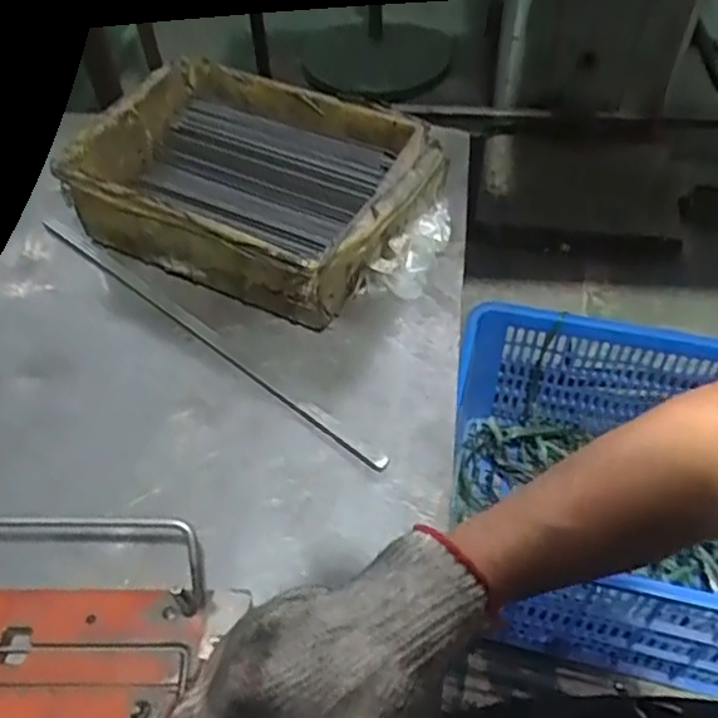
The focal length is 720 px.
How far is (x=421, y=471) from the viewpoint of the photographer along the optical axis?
46.6 cm

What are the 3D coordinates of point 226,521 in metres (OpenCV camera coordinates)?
(-0.082, 0.101, 0.447)

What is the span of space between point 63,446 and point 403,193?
29.2 cm

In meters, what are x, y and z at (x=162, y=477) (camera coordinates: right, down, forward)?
(-0.126, 0.076, 0.462)

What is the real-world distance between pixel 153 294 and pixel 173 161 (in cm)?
14.8

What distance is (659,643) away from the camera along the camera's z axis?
948 mm

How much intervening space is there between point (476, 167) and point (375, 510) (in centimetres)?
134.8

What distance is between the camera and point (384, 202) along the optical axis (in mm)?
512

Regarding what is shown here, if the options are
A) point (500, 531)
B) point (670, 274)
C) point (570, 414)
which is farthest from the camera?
point (670, 274)

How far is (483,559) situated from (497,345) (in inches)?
34.99

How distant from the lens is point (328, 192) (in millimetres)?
587

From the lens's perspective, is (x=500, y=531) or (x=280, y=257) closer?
(x=500, y=531)

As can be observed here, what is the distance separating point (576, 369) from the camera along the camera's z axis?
45.32 inches

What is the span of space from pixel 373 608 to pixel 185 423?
24.0 cm

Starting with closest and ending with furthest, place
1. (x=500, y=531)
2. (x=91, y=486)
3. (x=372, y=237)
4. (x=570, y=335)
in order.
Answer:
(x=500, y=531) → (x=91, y=486) → (x=372, y=237) → (x=570, y=335)

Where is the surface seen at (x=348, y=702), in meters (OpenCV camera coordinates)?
(-0.004, 0.128, 0.269)

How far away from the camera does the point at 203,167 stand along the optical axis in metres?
0.633

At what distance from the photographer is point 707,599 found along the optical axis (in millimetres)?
795

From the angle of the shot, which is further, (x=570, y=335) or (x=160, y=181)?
(x=570, y=335)

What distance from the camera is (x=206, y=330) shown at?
532 mm

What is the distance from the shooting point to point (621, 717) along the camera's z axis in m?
0.460

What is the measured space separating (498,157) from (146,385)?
57.85 inches

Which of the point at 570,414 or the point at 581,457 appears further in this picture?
the point at 570,414
